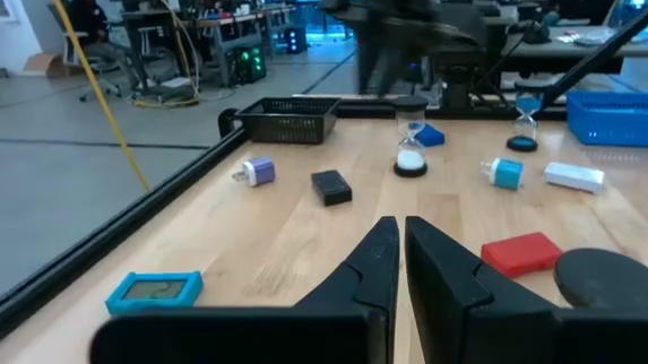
A robot computes the horizontal offset from the hourglass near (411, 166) to the red block near (524, 254) in image pixels, with x increasing rightward. Is that offset positive or negative? Answer: positive
Which edge of the hourglass, left or right as the camera sees it, should a person grab to hold it at the end farthest from the gripper? Answer: right
Suppose you skip the hourglass except when it is nearer the camera than the red block near (524, 254). Do you skip the hourglass? Answer: yes
Would a stick that only spans the distance from the camera to the red block near (524, 254) be long enough to touch the hourglass from the camera? Answer: no
To move the red block near (524, 254) farther from the middle of the picture, which way would it have to go, right or left? Answer: right
